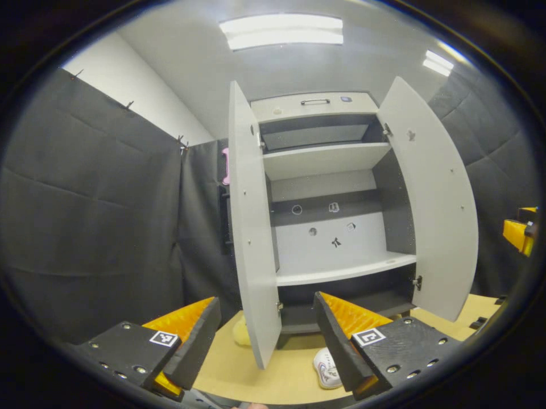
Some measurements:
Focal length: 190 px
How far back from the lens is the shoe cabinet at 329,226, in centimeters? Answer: Approx. 75.9 cm.
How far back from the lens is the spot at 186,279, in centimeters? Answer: Approx. 107.9 cm.
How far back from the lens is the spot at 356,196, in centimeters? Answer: Approx. 76.1 cm.
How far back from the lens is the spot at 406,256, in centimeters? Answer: Approx. 49.6 cm.
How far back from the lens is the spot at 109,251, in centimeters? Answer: Approx. 58.7 cm.
